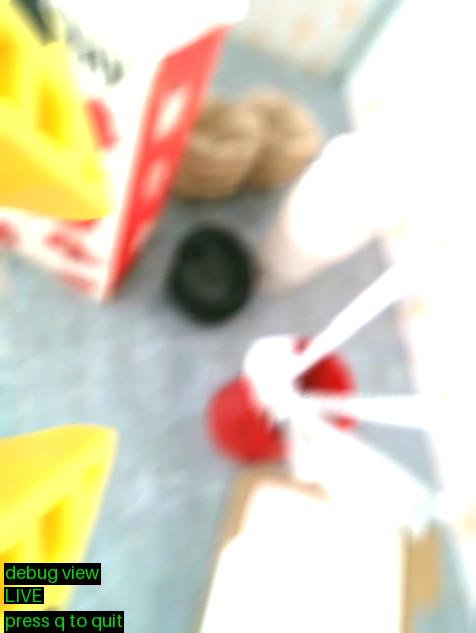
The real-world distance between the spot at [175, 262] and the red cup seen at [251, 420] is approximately 0.173 metres.
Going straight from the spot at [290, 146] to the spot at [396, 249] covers 0.258 metres.
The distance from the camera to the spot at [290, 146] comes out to 0.478 metres.
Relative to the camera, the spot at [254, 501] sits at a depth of 0.369 metres.
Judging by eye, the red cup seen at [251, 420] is 0.304 metres from the camera.
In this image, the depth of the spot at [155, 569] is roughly 0.323 metres.
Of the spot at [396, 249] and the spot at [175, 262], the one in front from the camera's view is the spot at [175, 262].
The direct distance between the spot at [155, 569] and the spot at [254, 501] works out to 0.103 metres.
